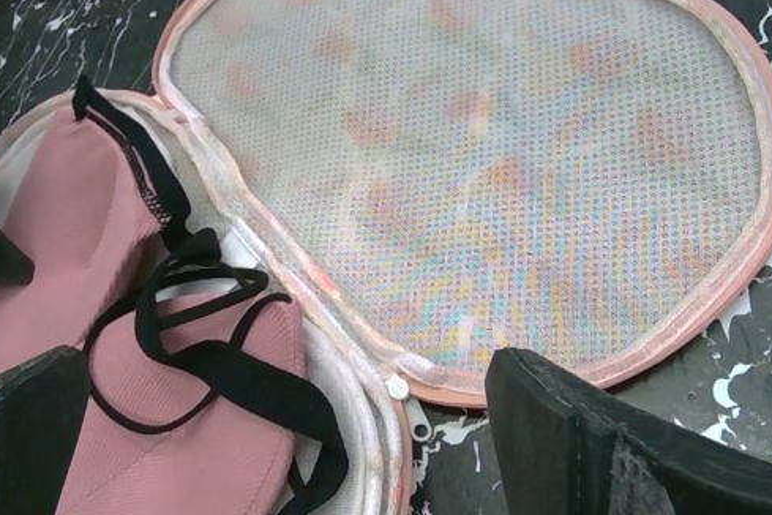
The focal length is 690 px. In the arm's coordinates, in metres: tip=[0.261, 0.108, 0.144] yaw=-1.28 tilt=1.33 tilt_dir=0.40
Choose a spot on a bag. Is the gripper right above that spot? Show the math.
Bag: pixel (468, 120)
Spot straight below the gripper: (436, 456)
Error right in the picture ~ 0.027 m
Error up in the picture ~ 0.143 m
Picture right, in the arm's axes = (cos(yaw), sin(yaw)) = (cos(-1.28), sin(-1.28)) = (0.287, -0.958)
Picture up, in the arm's axes = (-sin(yaw), cos(yaw)) = (0.958, 0.287)
Move = error right * picture right + error up * picture up = 0.027 * (0.287, -0.958) + 0.143 * (0.958, 0.287) = (0.145, 0.015) m
Goal = tip + move = (0.261, 0.108) + (0.145, 0.015) = (0.406, 0.123) m
Length of the move = sqrt(0.145**2 + 0.015**2) = 0.146 m
Lined up (within 0.02 m)? 0.146 >= 0.02, so no
